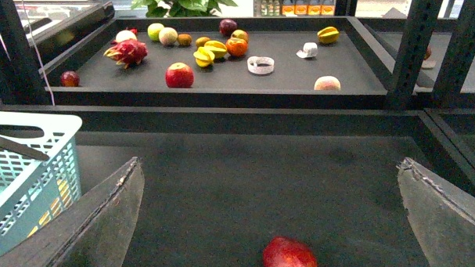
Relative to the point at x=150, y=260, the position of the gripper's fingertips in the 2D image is higher.
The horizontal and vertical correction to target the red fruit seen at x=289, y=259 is 2.7 inches to the right and 15.1 inches down.
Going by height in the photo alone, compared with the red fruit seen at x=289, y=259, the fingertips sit higher.
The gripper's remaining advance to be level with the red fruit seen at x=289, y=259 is 8.2 inches.
